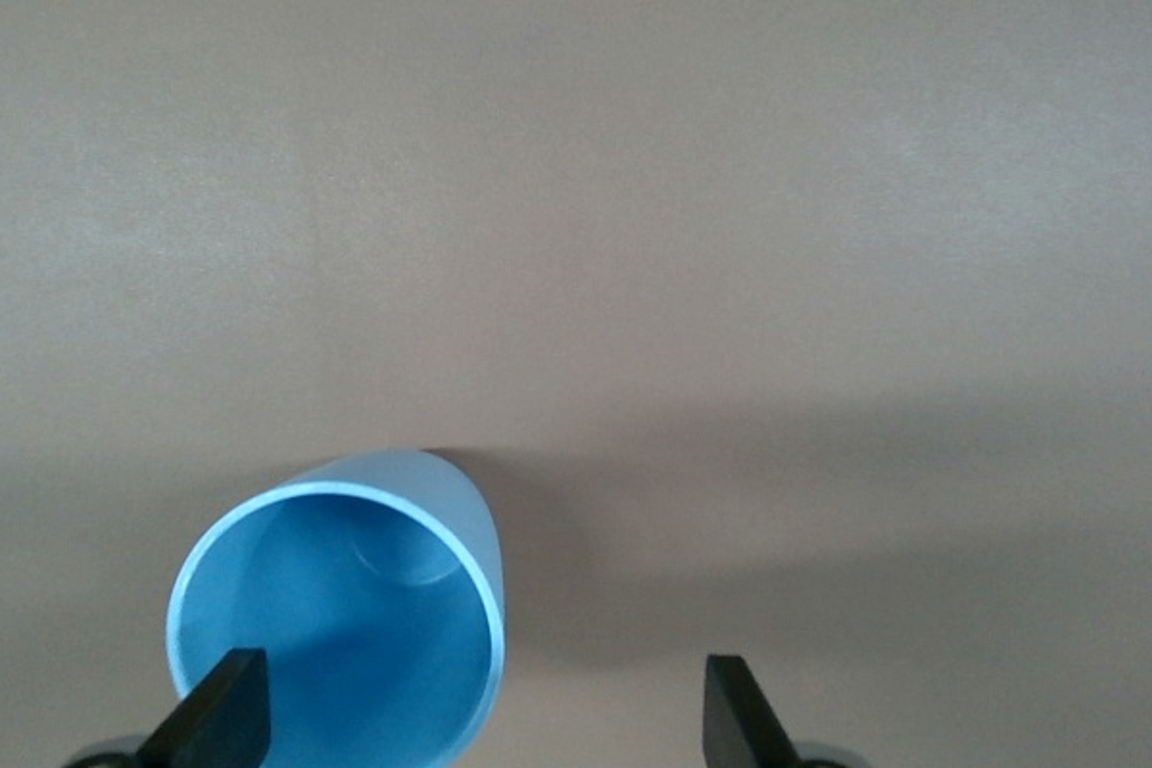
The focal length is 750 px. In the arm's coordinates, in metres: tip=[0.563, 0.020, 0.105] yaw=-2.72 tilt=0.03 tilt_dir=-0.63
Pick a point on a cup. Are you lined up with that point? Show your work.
Cup: at (360, 571)
Spot straight below the gripper: (497, 648)
Gap right in the picture ≈ -0.057 m
Gap up in the picture ≈ -0.012 m (as if seen from straight overhead; perspective puts the point's pixel above the landing spot)
Picture right, in the arm's axes = (cos(yaw), sin(yaw)) = (cos(-2.72), sin(-2.72)) = (-0.912, -0.409)
Picture up, in the arm's axes = (-sin(yaw), cos(yaw)) = (0.409, -0.912)
Move = gap right × picture right + gap up × picture up = -0.057 × (-0.912, -0.409) + (-0.012) × (0.409, -0.912) = (0.047, 0.034) m
Target = tip + move = (0.563, 0.020) + (0.047, 0.034) = (0.610, 0.054) m
Distance to move = √(0.047² + 0.034²) = 0.058 m
Lined up (within 0.02 m)? 0.058 ≥ 0.02, so no
